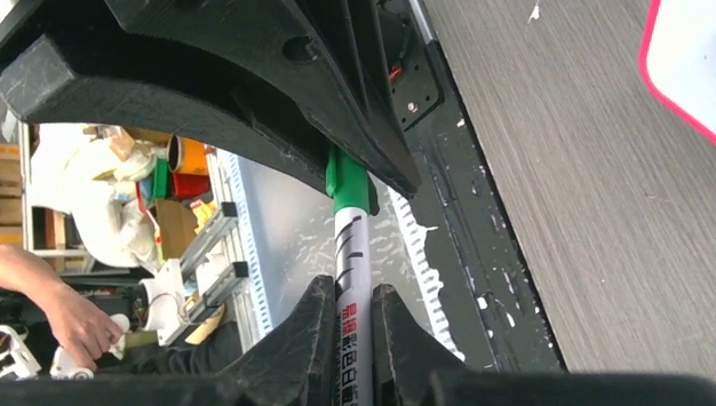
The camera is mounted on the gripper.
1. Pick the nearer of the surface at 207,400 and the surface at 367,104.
The surface at 207,400, by the look of it.
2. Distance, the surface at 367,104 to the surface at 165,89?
~6.0 centimeters
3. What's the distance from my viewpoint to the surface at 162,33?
I'd say 9.4 centimeters.
